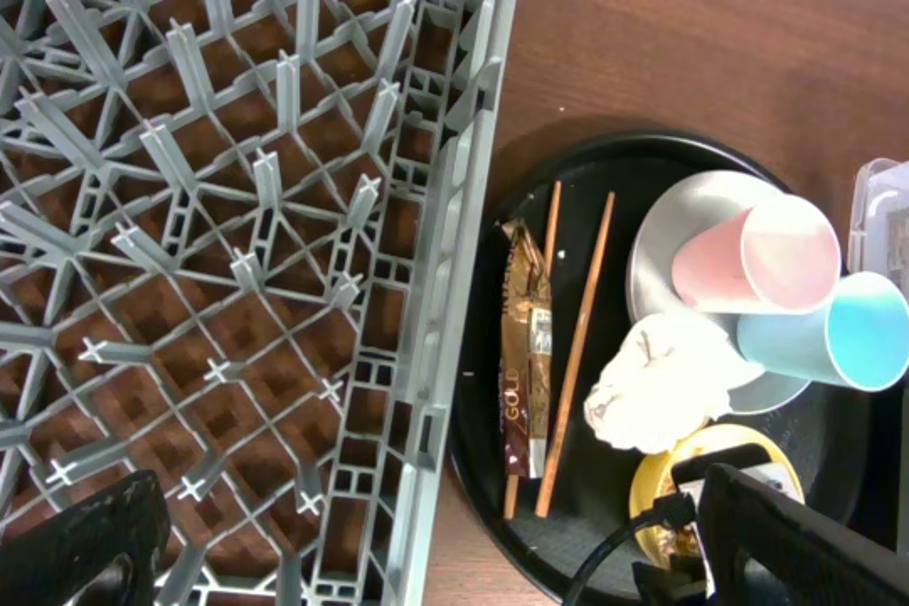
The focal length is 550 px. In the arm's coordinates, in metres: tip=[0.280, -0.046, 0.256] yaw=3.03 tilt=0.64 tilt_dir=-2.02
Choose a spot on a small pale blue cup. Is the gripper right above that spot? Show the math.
Small pale blue cup: pixel (842, 345)
Going straight down, the gripper lands at: (334, 415)
Gap right in the picture: about 0.333 m
Gap up in the picture: about 0.048 m
Picture right, in the arm's axes = (cos(yaw), sin(yaw)) = (cos(3.03), sin(3.03)) = (-0.994, 0.111)
Picture up, in the arm's axes = (-sin(yaw), cos(yaw)) = (-0.111, -0.994)
Move = gap right * picture right + gap up * picture up = 0.333 * (-0.994, 0.111) + 0.048 * (-0.111, -0.994) = (-0.336, -0.011) m
Goal = tip + move = (0.280, -0.046) + (-0.336, -0.011) = (-0.056, -0.057) m
Distance to move = sqrt((-0.336)^2 + (-0.011)^2) = 0.336 m
Lined up (within 0.02 m)? 0.336 >= 0.02, so no
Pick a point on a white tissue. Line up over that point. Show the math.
White tissue: pixel (659, 394)
Going straight down, the gripper lands at: (334, 415)
Gap right in the picture: about 0.205 m
Gap up in the picture: about 0.015 m
Picture right, in the arm's axes = (cos(yaw), sin(yaw)) = (cos(3.03), sin(3.03)) = (-0.994, 0.111)
Picture up, in the arm's axes = (-sin(yaw), cos(yaw)) = (-0.111, -0.994)
Move = gap right * picture right + gap up * picture up = 0.205 * (-0.994, 0.111) + 0.015 * (-0.111, -0.994) = (-0.205, 0.008) m
Goal = tip + move = (0.280, -0.046) + (-0.205, 0.008) = (0.075, -0.038) m
Distance to move = sqrt((-0.205)^2 + 0.008^2) = 0.205 m
Lined up already (within 0.02 m)? 0.205 >= 0.02, so no
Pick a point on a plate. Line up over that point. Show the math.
Plate: pixel (696, 204)
Going straight down, the gripper lands at: (334, 415)
Gap right in the picture: about 0.265 m
Gap up in the picture: about 0.158 m
Picture right, in the arm's axes = (cos(yaw), sin(yaw)) = (cos(3.03), sin(3.03)) = (-0.994, 0.111)
Picture up, in the arm's axes = (-sin(yaw), cos(yaw)) = (-0.111, -0.994)
Move = gap right * picture right + gap up * picture up = 0.265 * (-0.994, 0.111) + 0.158 * (-0.111, -0.994) = (-0.281, -0.128) m
Goal = tip + move = (0.280, -0.046) + (-0.281, -0.128) = (-0.001, -0.174) m
Distance to move = sqrt((-0.281)^2 + (-0.128)^2) = 0.309 m
Lined up already (within 0.02 m)? 0.309 >= 0.02, so no
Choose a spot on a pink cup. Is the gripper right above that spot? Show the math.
Pink cup: pixel (756, 266)
Going straight down, the gripper lands at: (334, 415)
Gap right in the picture: about 0.252 m
Gap up in the picture: about 0.095 m
Picture right, in the arm's axes = (cos(yaw), sin(yaw)) = (cos(3.03), sin(3.03)) = (-0.994, 0.111)
Picture up, in the arm's axes = (-sin(yaw), cos(yaw)) = (-0.111, -0.994)
Move = gap right * picture right + gap up * picture up = 0.252 * (-0.994, 0.111) + 0.095 * (-0.111, -0.994) = (-0.261, -0.066) m
Goal = tip + move = (0.280, -0.046) + (-0.261, -0.066) = (0.019, -0.112) m
Distance to move = sqrt((-0.261)^2 + (-0.066)^2) = 0.269 m
Lined up (within 0.02 m)? 0.269 >= 0.02, so no
